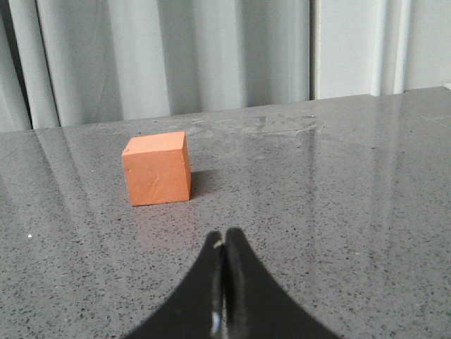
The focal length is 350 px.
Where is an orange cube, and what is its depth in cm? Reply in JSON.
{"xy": [157, 169], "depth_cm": 35.4}
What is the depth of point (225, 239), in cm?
10.5
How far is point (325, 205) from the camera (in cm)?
33.5
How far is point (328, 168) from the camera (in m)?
0.415
